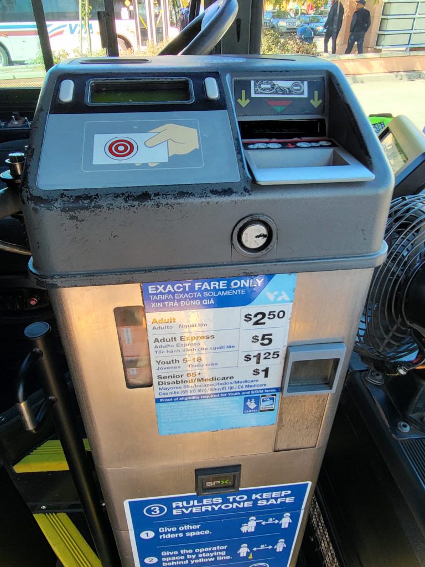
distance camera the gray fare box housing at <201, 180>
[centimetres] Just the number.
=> 67.6
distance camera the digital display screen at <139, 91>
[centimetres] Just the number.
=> 77.2
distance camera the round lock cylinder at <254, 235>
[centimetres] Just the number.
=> 68.2
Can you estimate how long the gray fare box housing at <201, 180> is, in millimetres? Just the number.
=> 389
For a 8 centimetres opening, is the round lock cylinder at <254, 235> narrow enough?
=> Yep.
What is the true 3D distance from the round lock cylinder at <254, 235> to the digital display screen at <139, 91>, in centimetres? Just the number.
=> 24.2
